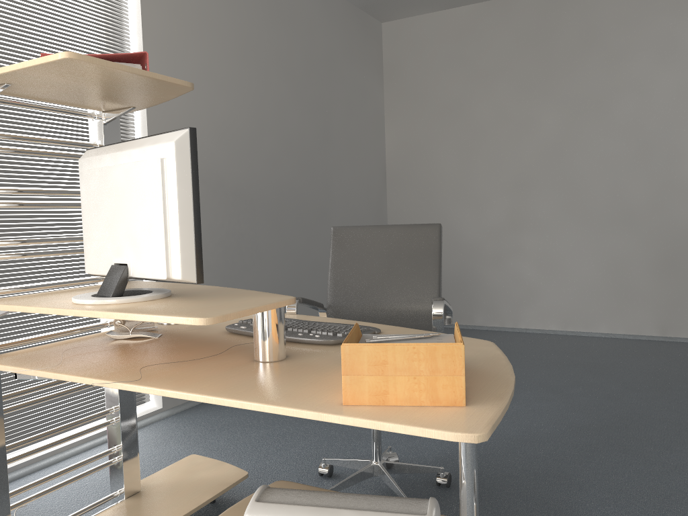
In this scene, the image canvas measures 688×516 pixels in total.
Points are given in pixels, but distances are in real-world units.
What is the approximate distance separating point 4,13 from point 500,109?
158 inches

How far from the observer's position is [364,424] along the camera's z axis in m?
1.03

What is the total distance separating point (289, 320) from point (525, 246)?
3.90 metres

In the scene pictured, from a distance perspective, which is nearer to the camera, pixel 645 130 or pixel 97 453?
pixel 97 453

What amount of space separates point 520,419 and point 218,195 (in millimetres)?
2212

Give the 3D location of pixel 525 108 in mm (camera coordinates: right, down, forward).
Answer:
(1608, -1323, 5272)

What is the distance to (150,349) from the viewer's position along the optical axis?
166cm

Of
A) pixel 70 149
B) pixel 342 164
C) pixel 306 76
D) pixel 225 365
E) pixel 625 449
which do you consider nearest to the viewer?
pixel 225 365

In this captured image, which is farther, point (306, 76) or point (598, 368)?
point (306, 76)

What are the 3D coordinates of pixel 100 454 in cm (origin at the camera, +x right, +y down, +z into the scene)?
(-82, 66, 201)

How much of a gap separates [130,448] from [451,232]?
412 cm

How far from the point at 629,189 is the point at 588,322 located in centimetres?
117

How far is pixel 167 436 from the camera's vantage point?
9.99 feet

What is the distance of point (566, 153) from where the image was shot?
5135 mm

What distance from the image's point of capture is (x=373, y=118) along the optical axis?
18.7 feet

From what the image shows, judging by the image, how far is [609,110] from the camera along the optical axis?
16.2 ft

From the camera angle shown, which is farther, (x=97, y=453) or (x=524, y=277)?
(x=524, y=277)

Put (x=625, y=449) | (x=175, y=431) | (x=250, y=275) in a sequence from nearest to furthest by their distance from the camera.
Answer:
(x=625, y=449) < (x=175, y=431) < (x=250, y=275)

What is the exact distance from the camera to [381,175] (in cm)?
586

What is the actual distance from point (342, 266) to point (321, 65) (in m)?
2.81

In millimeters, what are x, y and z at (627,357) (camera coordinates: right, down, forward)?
(2073, 725, 4361)

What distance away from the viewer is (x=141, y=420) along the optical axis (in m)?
3.22

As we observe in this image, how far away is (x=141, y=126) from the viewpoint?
10.7 feet
